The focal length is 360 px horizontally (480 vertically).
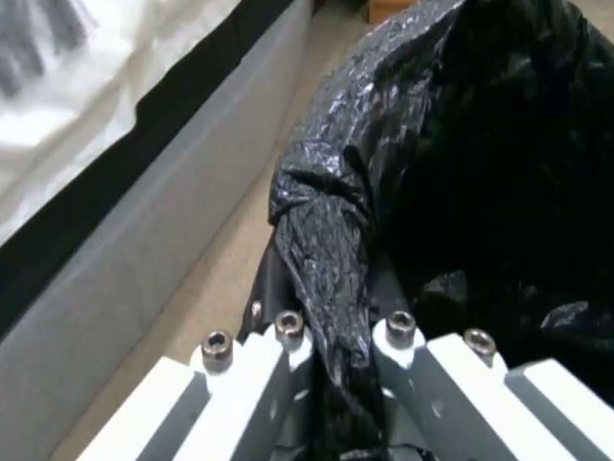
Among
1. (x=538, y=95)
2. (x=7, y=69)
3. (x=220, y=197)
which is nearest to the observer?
(x=538, y=95)

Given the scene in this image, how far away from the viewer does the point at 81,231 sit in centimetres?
43.1

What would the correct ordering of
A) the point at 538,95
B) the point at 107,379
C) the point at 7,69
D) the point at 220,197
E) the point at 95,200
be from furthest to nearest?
the point at 220,197 > the point at 107,379 > the point at 95,200 > the point at 7,69 > the point at 538,95

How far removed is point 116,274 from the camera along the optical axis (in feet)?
1.599

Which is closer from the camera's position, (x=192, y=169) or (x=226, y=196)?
(x=192, y=169)

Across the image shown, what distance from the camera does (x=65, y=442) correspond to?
18.75 inches

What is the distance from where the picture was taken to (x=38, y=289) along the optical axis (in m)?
0.391

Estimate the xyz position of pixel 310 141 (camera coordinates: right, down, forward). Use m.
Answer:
(0.001, -0.024, 0.129)

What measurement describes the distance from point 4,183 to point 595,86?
0.413 meters

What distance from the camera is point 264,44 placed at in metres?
0.783

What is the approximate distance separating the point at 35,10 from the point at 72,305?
263mm

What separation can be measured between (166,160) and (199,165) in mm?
66

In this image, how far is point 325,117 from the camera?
131 mm

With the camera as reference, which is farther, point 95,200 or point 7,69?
point 95,200

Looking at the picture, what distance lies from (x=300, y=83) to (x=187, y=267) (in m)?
0.586

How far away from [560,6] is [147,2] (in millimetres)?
400

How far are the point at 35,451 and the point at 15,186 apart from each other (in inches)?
11.13

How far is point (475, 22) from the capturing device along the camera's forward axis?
0.468 ft

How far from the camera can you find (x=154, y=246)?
0.544 m

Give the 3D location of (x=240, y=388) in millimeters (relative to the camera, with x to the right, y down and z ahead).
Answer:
(-15, 26, 78)

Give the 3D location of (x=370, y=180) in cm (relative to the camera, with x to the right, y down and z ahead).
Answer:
(2.3, -1.3, 13.0)

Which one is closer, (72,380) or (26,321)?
(26,321)

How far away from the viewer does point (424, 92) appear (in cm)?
14.3
